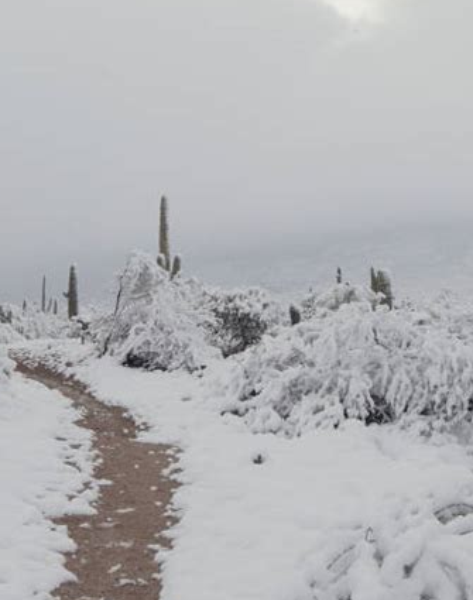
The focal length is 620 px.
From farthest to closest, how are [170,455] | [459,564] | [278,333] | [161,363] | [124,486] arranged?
1. [161,363]
2. [278,333]
3. [170,455]
4. [124,486]
5. [459,564]

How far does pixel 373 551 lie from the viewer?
13.6 ft

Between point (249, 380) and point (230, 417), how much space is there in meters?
0.94

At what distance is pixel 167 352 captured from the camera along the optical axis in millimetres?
16039

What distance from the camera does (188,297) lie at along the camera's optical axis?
18.3 m

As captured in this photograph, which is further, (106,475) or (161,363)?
(161,363)

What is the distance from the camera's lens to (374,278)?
18.6 meters

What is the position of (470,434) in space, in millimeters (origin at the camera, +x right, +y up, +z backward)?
(3051, -1739, -8497)

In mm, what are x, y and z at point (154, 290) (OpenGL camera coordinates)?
(-2267, 272, -17130)

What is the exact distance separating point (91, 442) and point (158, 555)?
409 cm

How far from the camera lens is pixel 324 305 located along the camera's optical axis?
1280 cm

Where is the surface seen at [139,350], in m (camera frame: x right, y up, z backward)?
(-2.55, -1.33, -16.28)

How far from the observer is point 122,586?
5035 mm

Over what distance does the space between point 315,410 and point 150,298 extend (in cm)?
863

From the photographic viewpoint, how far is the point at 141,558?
5.53m

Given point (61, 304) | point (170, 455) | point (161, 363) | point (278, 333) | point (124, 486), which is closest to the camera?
point (124, 486)

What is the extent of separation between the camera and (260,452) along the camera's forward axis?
8.11 meters

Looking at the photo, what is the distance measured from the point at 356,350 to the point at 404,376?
85 cm

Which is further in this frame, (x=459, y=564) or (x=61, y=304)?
(x=61, y=304)

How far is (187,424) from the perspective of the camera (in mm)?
10271

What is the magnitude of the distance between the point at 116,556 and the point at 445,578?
9.59 ft

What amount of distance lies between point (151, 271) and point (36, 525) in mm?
11600

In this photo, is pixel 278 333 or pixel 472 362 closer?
pixel 472 362
